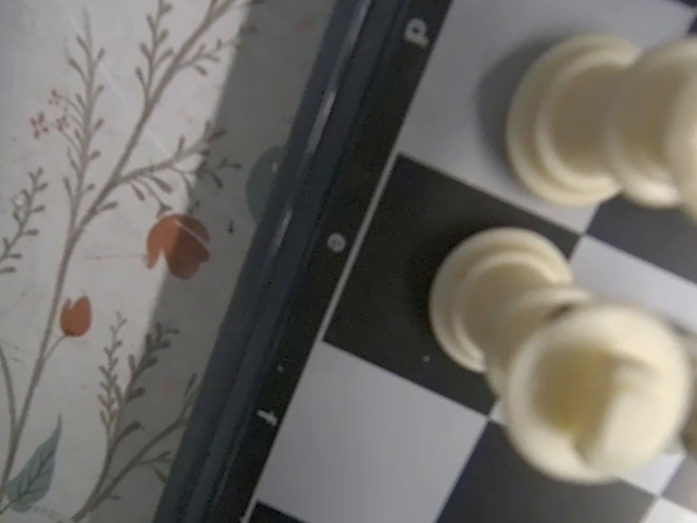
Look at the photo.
Question: At what distance from the camera does point column 298, row 60 appear in inches?
Answer: 4 inches.

Question: Is point column 427, row 122 nearer the camera than point column 43, row 381, or is it the reverse?
Answer: Point column 427, row 122.

Question: Next, the distance between point column 298, row 60 and point column 43, row 381. Report lengths in inches.
Answer: 3 inches.

Question: Based on this photo, what's the distance between point column 691, row 323 and point column 364, row 79 in inches?
Answer: 2 inches.

